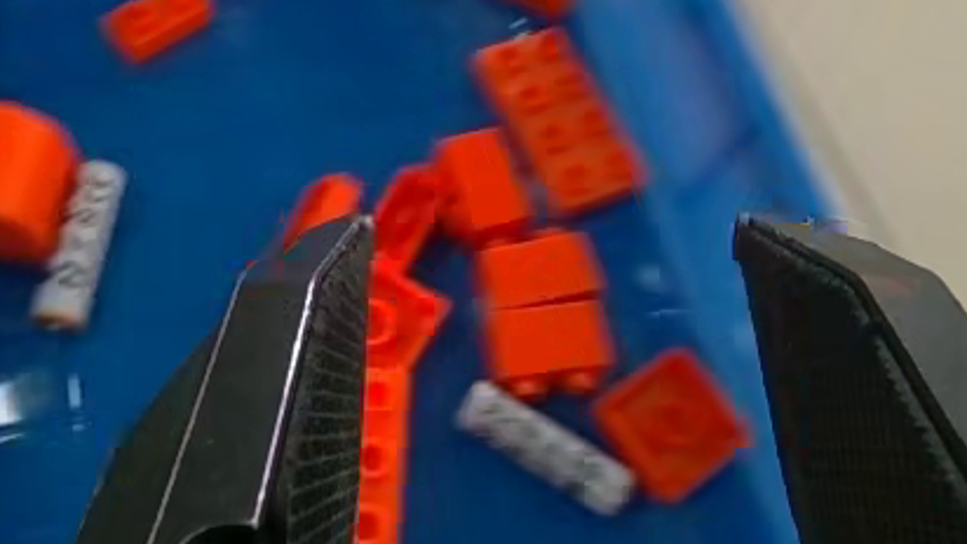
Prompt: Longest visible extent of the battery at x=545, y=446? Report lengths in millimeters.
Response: 49 millimeters

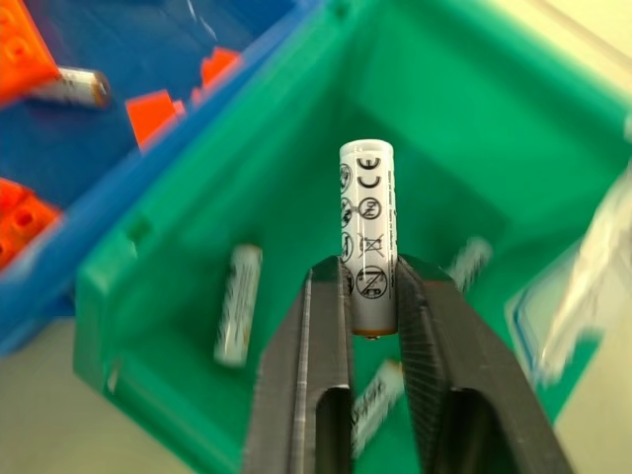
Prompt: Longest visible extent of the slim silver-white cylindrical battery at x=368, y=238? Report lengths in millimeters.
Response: 48 millimeters

